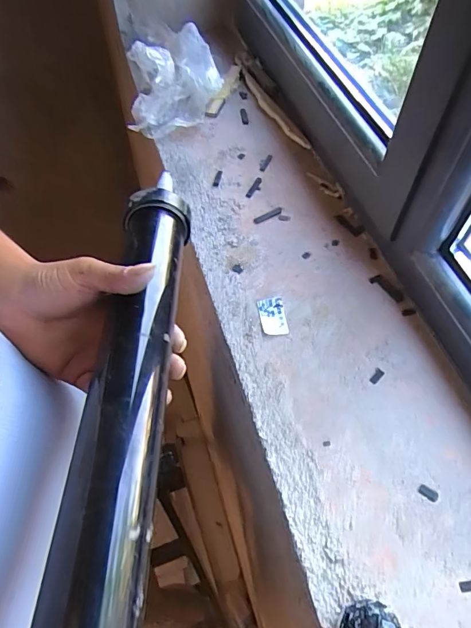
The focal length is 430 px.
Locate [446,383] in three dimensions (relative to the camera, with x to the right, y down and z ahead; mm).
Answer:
(225, 74, 463)

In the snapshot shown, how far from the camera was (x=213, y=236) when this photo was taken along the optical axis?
596mm

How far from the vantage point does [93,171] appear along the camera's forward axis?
1.878 m

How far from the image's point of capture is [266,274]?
0.561 m

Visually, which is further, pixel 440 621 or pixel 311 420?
pixel 311 420

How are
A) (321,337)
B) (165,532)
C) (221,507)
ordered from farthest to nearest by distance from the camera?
(221,507) → (165,532) → (321,337)

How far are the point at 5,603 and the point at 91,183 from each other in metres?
1.900

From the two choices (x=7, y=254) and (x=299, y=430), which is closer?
(x=7, y=254)

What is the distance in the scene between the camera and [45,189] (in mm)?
2059

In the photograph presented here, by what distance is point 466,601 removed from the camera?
1.203 ft

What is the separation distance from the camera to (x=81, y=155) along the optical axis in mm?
1864

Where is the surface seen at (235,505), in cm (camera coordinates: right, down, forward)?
(0.1, 97.8, 221.7)

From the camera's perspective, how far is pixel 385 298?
535 millimetres

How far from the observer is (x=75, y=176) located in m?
1.946

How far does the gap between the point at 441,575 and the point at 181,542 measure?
2.797 feet

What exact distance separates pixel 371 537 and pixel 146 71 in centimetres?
74.7

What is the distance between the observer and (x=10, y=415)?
0.269 metres

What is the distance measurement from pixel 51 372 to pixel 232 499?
2.091 m

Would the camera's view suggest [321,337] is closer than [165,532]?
Yes

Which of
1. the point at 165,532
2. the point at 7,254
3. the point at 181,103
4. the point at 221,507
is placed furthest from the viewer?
the point at 221,507

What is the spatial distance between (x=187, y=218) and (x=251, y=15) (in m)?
0.616

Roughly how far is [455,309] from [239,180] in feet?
1.186

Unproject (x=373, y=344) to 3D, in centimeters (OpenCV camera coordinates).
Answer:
(15.8, 3.4, 49.5)
